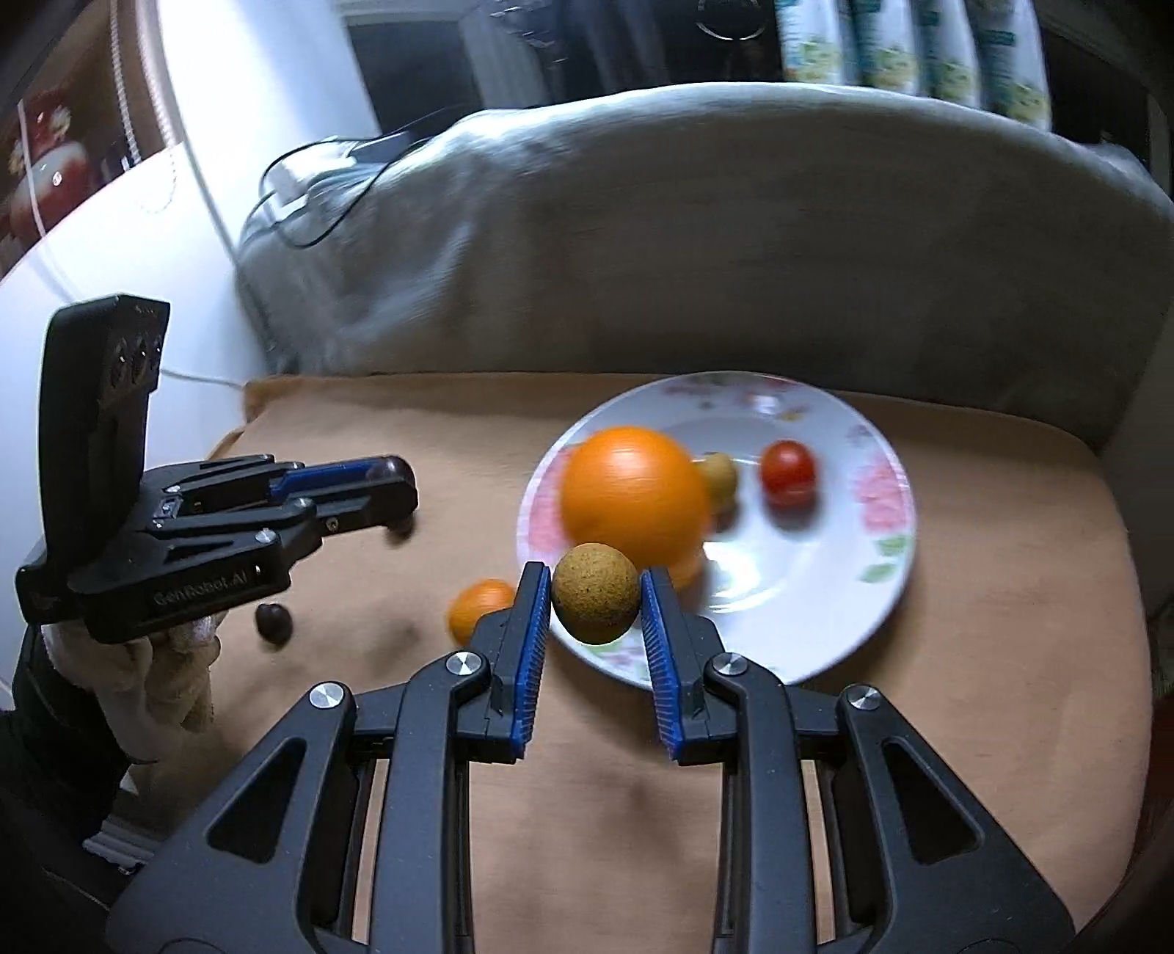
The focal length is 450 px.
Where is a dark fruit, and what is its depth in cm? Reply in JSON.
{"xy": [274, 622], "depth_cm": 21.4}
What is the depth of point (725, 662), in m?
0.077
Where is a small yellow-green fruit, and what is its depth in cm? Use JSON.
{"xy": [720, 477], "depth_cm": 20.2}
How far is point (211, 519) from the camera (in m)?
0.113
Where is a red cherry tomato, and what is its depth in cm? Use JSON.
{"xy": [787, 470], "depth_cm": 19.3}
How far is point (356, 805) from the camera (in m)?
0.052
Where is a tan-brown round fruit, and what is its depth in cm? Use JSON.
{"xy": [595, 602], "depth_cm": 11.2}
